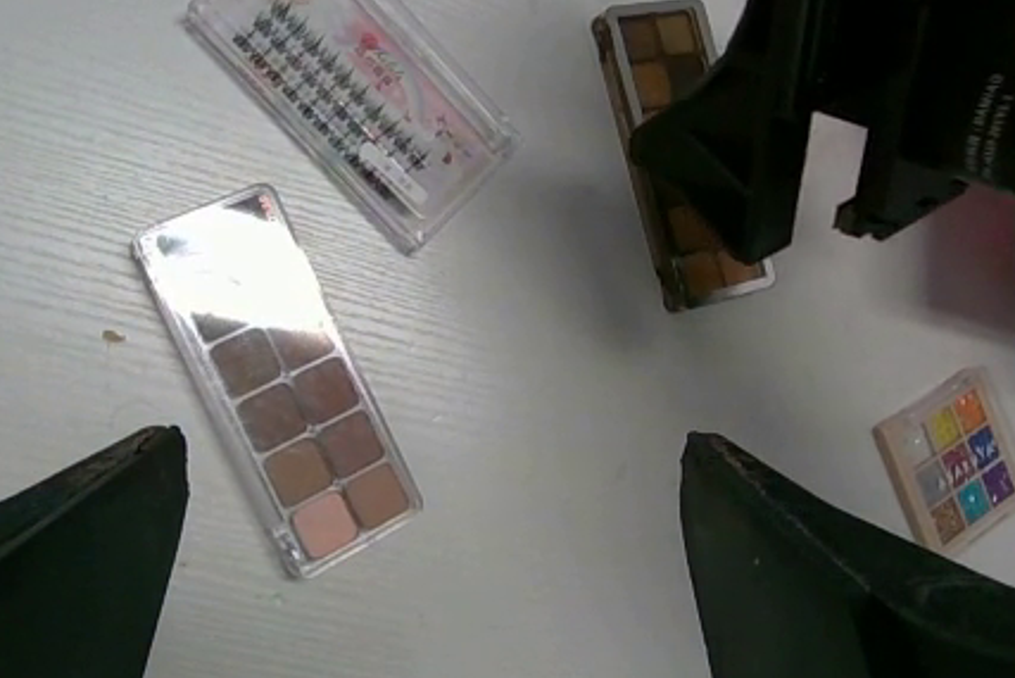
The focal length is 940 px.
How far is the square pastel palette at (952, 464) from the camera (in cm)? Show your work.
Actual span ≈ 7.2 cm
Edges: (924, 396), (982, 534)
Span in the image = √((982 - 924)² + (534 - 396)²) = 150 px
Distance = focal length · actual span / span in the image = 940 · 7.2 / 150 = 45.1 cm
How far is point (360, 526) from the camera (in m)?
0.332
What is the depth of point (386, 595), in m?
0.334
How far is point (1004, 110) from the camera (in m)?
0.244
